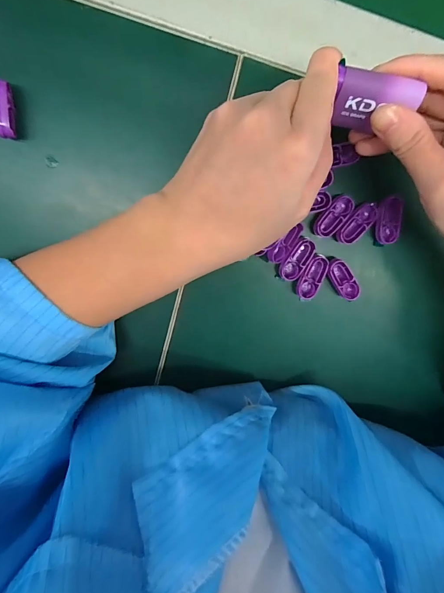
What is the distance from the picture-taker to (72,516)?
15.4cm

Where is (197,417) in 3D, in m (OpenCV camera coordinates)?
(-0.014, 0.068, 0.200)

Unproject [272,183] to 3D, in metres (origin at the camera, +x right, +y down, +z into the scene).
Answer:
(0.023, -0.052, 0.144)

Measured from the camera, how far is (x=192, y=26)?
19.5cm

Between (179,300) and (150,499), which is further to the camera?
(179,300)

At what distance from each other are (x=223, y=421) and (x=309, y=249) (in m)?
0.13

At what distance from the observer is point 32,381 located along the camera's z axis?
17.5cm

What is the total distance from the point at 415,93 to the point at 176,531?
0.24 m

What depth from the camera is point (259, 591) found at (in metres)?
0.17

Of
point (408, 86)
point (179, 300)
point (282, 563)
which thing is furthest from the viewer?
point (179, 300)

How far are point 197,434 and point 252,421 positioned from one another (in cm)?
3.2

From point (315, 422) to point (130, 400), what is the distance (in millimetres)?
123

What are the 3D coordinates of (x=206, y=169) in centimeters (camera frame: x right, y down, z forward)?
(-0.7, -6.2, 15.2)

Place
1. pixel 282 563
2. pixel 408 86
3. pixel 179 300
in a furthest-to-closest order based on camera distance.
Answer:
1. pixel 179 300
2. pixel 282 563
3. pixel 408 86

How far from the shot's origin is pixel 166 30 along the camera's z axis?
0.19m

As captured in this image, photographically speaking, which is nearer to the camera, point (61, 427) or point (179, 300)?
point (61, 427)

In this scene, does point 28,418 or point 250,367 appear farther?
point 250,367

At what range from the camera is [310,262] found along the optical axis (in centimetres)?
23.7

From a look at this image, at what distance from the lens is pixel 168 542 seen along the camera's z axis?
0.16 meters

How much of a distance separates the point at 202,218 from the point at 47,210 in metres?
0.13

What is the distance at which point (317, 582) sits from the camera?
6.66 inches

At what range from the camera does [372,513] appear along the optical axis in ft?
0.60

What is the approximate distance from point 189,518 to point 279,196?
0.15m
